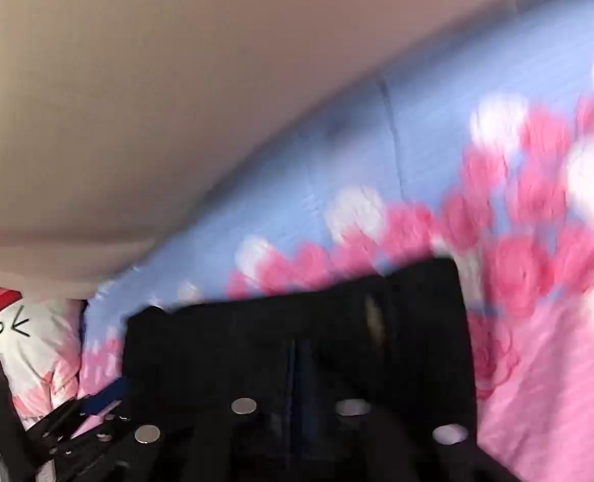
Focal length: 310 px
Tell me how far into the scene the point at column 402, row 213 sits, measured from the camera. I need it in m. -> 0.159
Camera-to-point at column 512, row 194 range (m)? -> 0.118
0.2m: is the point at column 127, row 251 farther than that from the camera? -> yes
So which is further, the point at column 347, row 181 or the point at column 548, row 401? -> point at column 347, row 181
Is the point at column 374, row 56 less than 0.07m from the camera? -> no
